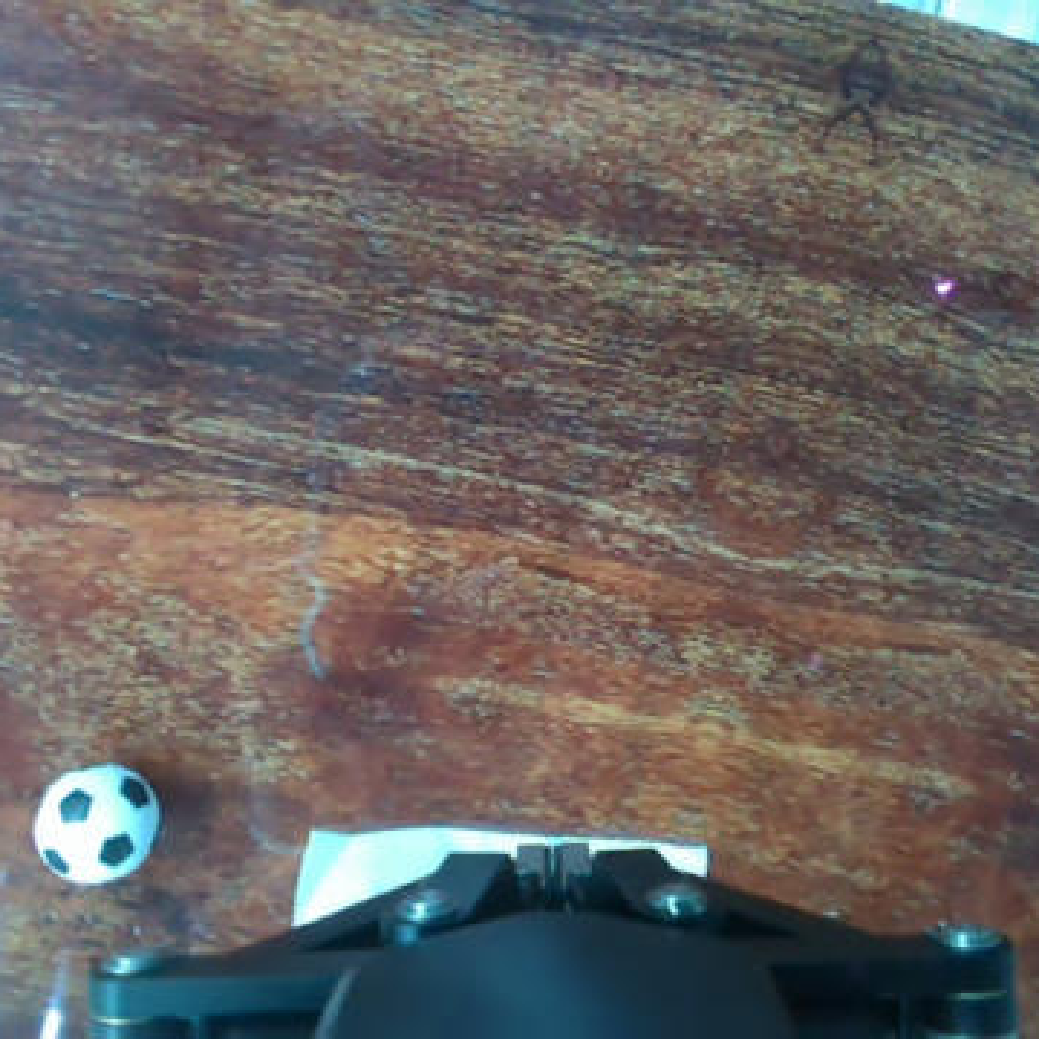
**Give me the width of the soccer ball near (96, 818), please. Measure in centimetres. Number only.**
3.3

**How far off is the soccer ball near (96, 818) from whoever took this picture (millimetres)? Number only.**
385

